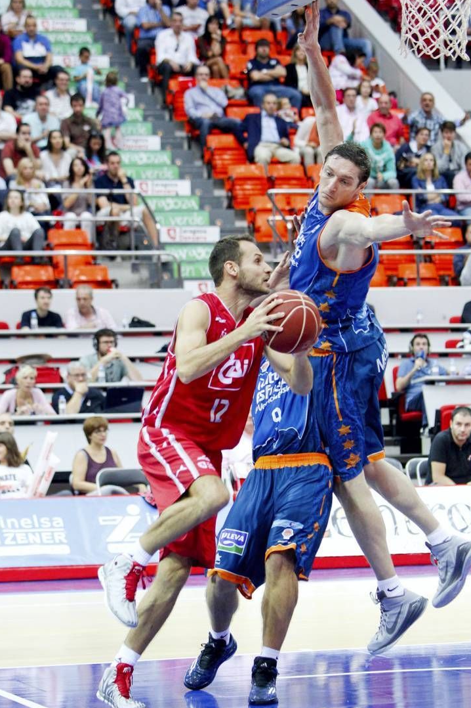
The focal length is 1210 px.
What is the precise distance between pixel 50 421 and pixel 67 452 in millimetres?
360

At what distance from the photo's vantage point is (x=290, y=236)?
15.9 meters

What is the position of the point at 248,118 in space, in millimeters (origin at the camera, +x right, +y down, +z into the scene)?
(184, -3388, 17472)

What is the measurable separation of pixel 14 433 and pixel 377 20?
1208cm

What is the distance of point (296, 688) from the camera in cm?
561

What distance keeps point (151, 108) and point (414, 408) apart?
27.0 feet

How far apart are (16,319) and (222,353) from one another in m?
9.48

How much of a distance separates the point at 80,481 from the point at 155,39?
10289mm

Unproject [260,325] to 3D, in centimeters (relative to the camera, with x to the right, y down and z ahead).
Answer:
(10, -12, 497)

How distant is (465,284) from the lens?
629 inches

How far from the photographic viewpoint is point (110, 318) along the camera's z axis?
14.0 m

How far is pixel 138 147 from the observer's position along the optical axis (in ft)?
60.0

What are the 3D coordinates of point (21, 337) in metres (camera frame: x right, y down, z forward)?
(-2.42, -0.18, 13.71)

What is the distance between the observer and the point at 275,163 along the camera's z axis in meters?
17.5

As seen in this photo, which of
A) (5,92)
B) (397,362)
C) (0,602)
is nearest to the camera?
(0,602)

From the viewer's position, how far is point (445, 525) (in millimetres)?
10395

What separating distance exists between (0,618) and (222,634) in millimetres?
2966

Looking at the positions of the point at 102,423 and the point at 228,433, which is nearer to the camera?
the point at 228,433

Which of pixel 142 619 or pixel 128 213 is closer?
pixel 142 619

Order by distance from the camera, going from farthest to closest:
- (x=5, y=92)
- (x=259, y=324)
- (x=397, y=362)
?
(x=5, y=92)
(x=397, y=362)
(x=259, y=324)

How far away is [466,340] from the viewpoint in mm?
14167

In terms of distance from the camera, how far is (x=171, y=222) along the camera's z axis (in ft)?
56.1

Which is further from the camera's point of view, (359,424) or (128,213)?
(128,213)
